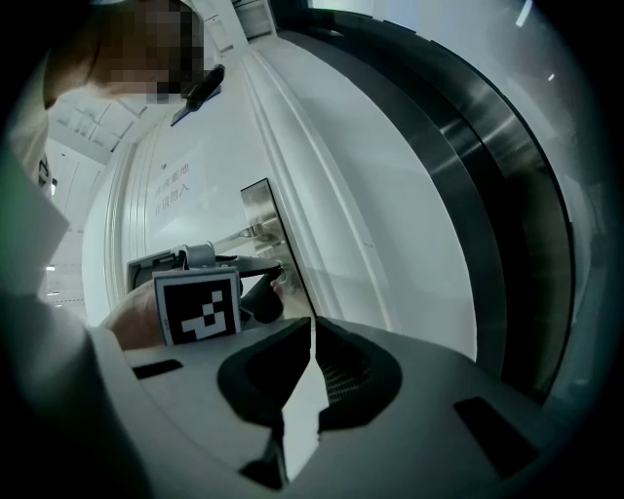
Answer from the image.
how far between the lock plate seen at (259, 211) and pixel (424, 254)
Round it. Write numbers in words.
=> Thirty-four centimetres
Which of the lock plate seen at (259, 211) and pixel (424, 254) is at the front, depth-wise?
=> Pixel (424, 254)
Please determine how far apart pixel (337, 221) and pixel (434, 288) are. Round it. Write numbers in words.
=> Twenty-three centimetres
